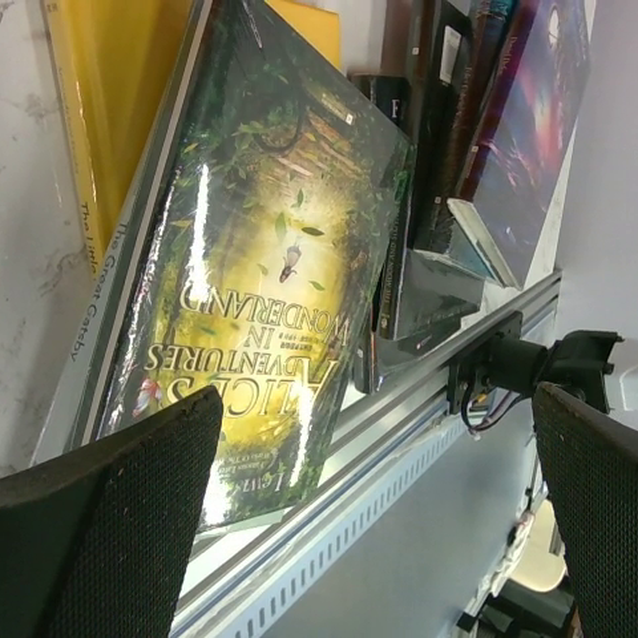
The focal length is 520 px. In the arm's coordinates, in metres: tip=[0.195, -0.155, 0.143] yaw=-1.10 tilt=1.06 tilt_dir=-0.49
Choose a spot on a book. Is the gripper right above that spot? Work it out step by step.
Book: pixel (247, 265)
Where the gripper would land: (183, 325)
Offset right in the image ≈ 0.033 m
Offset up in the image ≈ 0.017 m
Image right, in the arm's axes = (cos(yaw), sin(yaw)) = (cos(-1.10), sin(-1.10)) = (0.454, -0.891)
Image up, in the arm's axes = (-sin(yaw), cos(yaw)) = (0.891, 0.454)
Move = offset right * image right + offset up * image up = 0.033 * (0.454, -0.891) + 0.017 * (0.891, 0.454) = (0.030, -0.022) m
New position = tip + move = (0.195, -0.155) + (0.030, -0.022) = (0.225, -0.177) m
Length of the move = sqrt(0.030^2 + (-0.022)^2) = 0.037 m
Lined up (within 0.02 m)? 0.037 >= 0.02, so no
